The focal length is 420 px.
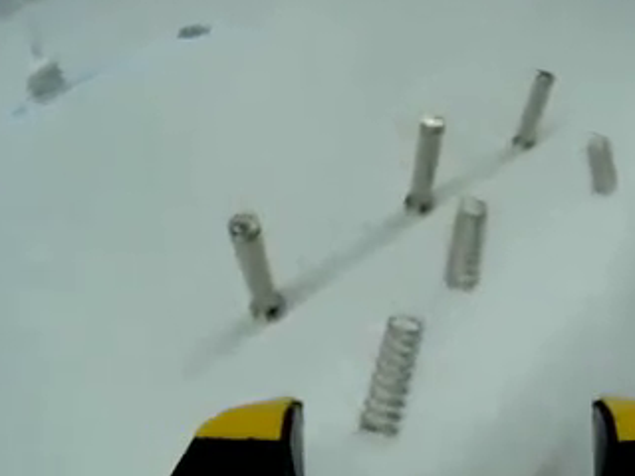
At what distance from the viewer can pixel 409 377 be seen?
171mm

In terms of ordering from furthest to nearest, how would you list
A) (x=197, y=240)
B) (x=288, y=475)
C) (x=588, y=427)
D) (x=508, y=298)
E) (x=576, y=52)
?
(x=576, y=52), (x=197, y=240), (x=508, y=298), (x=588, y=427), (x=288, y=475)

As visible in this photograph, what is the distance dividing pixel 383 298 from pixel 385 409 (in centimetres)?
5.5

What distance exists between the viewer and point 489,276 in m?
0.200

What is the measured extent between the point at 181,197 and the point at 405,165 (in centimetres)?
14.1

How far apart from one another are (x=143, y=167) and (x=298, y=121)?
11.4 cm

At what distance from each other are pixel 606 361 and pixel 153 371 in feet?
0.698

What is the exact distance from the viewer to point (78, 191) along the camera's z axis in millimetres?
258

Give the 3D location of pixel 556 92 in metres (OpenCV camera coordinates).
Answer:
(0.210, -0.133, 0.318)

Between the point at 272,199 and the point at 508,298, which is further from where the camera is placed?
the point at 272,199

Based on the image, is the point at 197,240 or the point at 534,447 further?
the point at 197,240

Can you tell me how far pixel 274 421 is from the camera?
0.323 ft

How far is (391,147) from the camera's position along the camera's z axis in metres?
0.268

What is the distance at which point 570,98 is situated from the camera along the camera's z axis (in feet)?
1.021

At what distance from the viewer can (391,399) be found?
16.5 cm

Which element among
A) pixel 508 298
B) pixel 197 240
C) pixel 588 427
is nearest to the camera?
pixel 588 427

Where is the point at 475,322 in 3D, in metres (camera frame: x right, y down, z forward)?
(0.072, 0.041, 0.184)

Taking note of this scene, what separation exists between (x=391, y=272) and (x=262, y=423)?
124 millimetres

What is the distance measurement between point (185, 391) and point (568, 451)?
0.543 feet

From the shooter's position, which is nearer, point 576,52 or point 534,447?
point 534,447

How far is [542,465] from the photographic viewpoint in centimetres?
13.7

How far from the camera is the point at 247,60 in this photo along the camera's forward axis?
359 millimetres

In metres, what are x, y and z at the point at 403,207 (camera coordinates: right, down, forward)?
(0.049, -0.017, 0.234)
